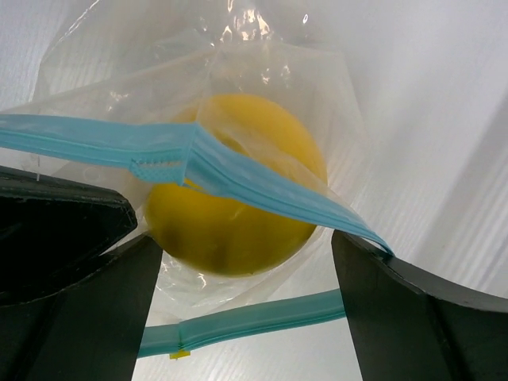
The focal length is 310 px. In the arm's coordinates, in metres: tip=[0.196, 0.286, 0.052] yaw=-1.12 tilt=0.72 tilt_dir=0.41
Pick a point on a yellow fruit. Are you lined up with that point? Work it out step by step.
Yellow fruit: at (219, 236)
Spot straight below the gripper: (246, 235)
Gap right in the picture ≈ -0.010 m
Gap up in the picture ≈ 0.009 m
Picture right, in the arm's axes = (cos(yaw), sin(yaw)) = (cos(-1.12), sin(-1.12)) = (0.436, -0.900)
Picture up, in the arm's axes = (-sin(yaw), cos(yaw)) = (0.900, 0.436)
Move = gap right × picture right + gap up × picture up = -0.010 × (0.436, -0.900) + 0.009 × (0.900, 0.436) = (0.004, 0.013) m
New position = tip + move = (0.196, 0.286) + (0.004, 0.013) = (0.200, 0.299) m
Length of the move = √(0.004² + 0.013²) = 0.014 m
Lined up (within 0.02 m)? 0.014 < 0.02, so yes
